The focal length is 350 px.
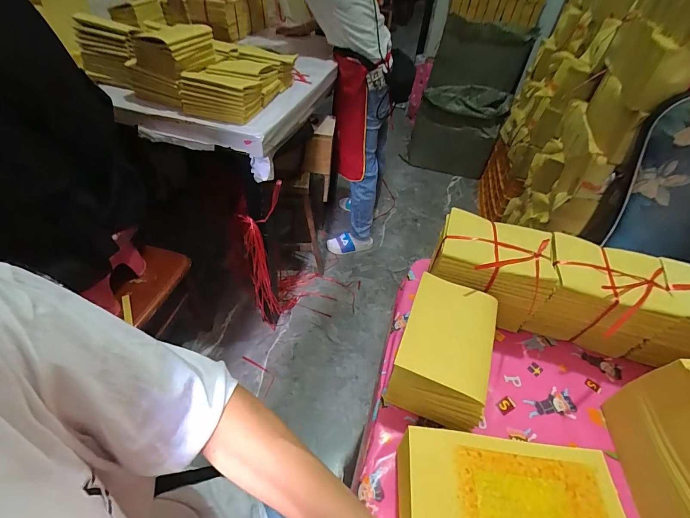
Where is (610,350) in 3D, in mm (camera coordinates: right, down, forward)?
(427, 148, 556)

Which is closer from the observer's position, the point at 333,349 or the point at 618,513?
the point at 618,513

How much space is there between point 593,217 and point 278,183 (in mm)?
1023

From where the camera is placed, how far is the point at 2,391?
183mm

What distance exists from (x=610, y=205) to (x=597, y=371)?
30.94 inches

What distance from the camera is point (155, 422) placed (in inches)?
10.43

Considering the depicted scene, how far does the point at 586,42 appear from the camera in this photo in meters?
1.34

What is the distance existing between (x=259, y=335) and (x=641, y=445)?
1.19 m

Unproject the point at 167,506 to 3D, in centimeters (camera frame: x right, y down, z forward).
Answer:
(-20.8, 29.1, 40.6)

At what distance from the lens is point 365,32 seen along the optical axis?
3.776ft

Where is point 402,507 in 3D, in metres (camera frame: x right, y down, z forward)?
(0.061, 0.263, 0.366)

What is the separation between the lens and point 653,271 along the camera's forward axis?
0.52 m

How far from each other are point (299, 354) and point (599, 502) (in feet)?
3.43

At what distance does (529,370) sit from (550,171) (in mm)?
1070

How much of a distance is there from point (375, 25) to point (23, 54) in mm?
915

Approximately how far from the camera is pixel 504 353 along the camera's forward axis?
54.8 centimetres

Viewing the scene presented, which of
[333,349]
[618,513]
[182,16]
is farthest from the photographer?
[182,16]

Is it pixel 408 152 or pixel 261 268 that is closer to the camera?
pixel 261 268

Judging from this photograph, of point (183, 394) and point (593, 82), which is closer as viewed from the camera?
point (183, 394)

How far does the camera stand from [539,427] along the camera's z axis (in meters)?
0.48

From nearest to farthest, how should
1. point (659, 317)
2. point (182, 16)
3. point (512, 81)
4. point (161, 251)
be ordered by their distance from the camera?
point (659, 317) → point (161, 251) → point (182, 16) → point (512, 81)

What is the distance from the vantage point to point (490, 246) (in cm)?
52.3

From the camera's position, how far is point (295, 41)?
141.6 centimetres
